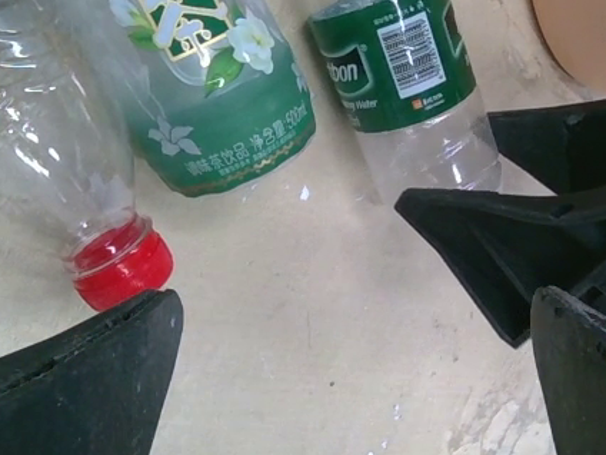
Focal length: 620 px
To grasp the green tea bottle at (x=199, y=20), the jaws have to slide left.
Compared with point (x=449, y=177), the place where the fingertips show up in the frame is lower.
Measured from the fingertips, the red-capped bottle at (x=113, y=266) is 9.6 centimeters away.
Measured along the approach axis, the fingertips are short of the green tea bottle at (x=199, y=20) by 8.7 centimeters.
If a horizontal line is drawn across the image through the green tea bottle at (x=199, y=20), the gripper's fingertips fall below it.
